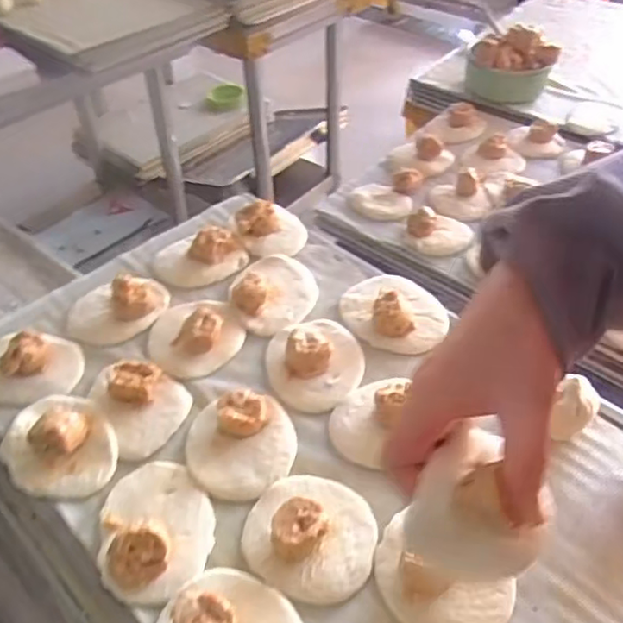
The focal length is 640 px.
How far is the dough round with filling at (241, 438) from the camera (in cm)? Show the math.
Endpoints: (241, 388), (241, 502)
Actual size: about 9.1 cm
Apparent size = 502 - 388 = 114 px
Depth = focal length * actual size / apparent size = 640 * 9.1 / 114 = 51.1 cm
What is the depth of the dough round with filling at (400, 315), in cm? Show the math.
Endpoints: (339, 315), (449, 315)
Actual size: about 10.7 cm
Apparent size = 449 - 339 = 110 px
Depth = focal length * actual size / apparent size = 640 * 10.7 / 110 = 62.3 cm
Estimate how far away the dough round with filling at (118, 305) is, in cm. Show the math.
Endpoints: (70, 337), (162, 284)
Actual size: about 10.4 cm
Apparent size = sqrt((162 - 70)^2 + (337 - 284)^2) = 106 px
Depth = focal length * actual size / apparent size = 640 * 10.4 / 106 = 62.8 cm
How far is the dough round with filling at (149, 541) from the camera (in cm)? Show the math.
Endpoints: (156, 461), (156, 605)
Actual size: about 10.4 cm
Apparent size = 605 - 461 = 144 px
Depth = focal length * actual size / apparent size = 640 * 10.4 / 144 = 46.2 cm
